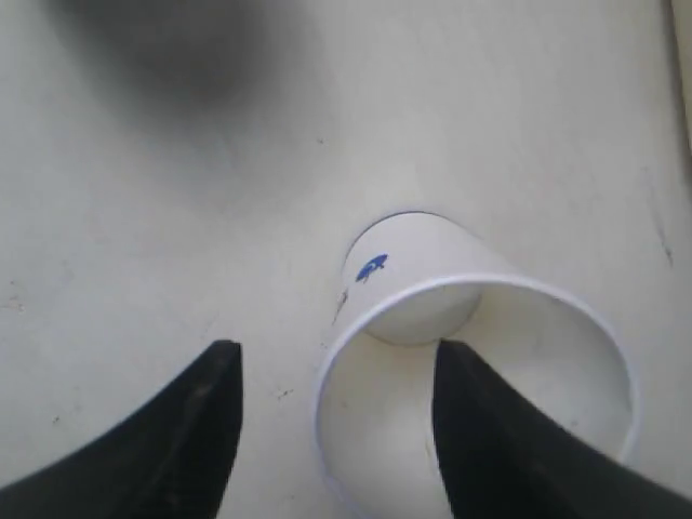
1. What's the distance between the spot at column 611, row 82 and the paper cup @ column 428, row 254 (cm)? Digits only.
10.4
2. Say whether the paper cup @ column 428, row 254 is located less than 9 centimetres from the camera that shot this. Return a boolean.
False
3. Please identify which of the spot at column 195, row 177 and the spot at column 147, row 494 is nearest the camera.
spot at column 147, row 494
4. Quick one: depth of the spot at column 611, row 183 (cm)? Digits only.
19.4
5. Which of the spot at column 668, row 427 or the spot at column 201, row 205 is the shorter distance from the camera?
spot at column 201, row 205
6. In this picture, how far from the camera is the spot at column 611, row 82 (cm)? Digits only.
18.4
